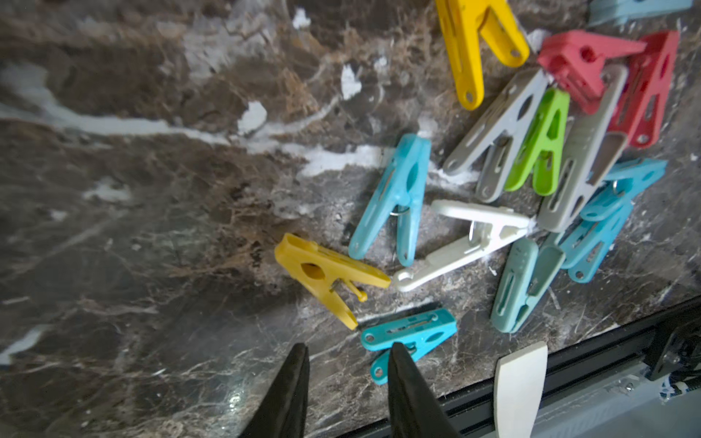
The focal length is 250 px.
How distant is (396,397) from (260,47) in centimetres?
12.0

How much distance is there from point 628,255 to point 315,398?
25.7 centimetres

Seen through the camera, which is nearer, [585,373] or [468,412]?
[468,412]

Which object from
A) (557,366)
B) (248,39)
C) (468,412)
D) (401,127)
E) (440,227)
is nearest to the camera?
(248,39)

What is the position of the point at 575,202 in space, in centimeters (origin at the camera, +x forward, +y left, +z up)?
(13.9, -13.0, 0.9)

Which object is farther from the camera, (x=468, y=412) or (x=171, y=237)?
(x=468, y=412)

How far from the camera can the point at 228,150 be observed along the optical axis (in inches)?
3.54

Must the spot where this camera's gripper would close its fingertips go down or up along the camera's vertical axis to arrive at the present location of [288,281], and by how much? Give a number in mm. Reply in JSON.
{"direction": "up", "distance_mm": 23}

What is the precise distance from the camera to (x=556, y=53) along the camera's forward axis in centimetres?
10.8

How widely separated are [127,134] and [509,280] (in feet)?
0.645

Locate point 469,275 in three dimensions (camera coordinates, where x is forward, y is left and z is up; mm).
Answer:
(148, -74, -32)

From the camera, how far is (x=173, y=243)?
0.309 ft

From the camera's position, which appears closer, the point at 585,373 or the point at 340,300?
the point at 340,300

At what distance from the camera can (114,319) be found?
96mm

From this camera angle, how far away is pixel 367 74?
9.6 cm

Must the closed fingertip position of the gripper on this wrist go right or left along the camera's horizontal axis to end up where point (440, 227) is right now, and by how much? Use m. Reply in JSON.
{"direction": "right", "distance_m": 0.050}

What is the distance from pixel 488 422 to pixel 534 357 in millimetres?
65

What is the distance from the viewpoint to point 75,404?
0.102 metres

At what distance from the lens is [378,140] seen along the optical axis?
0.106m

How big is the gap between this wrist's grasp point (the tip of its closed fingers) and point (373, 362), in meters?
0.061

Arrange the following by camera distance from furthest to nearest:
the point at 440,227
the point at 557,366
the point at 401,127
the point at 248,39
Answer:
1. the point at 557,366
2. the point at 440,227
3. the point at 401,127
4. the point at 248,39

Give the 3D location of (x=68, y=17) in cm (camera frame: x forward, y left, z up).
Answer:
(6.8, 7.8, 5.3)

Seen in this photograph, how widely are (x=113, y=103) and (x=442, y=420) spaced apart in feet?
0.420

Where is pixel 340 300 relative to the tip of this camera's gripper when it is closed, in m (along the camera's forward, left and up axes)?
(0.018, 0.003, 0.015)

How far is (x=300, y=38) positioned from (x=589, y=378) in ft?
1.165

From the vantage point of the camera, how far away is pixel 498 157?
4.67 inches

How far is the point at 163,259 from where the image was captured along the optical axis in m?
0.095
